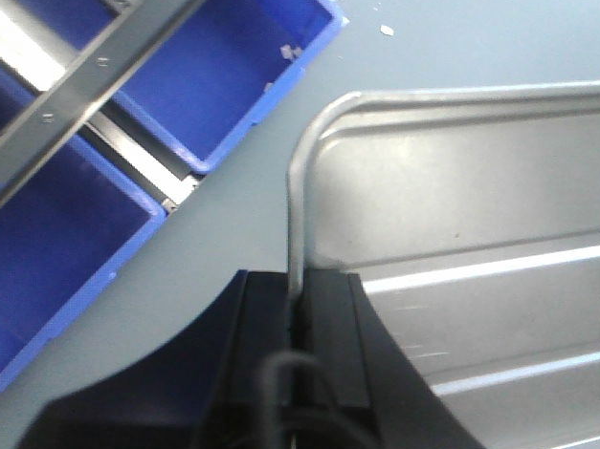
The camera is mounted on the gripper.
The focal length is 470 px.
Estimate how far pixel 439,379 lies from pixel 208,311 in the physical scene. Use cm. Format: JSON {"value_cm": 12.5}
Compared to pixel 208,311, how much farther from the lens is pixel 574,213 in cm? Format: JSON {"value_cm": 9.2}
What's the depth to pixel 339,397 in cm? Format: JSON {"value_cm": 7.5}
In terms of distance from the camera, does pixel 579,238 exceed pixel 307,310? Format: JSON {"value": true}
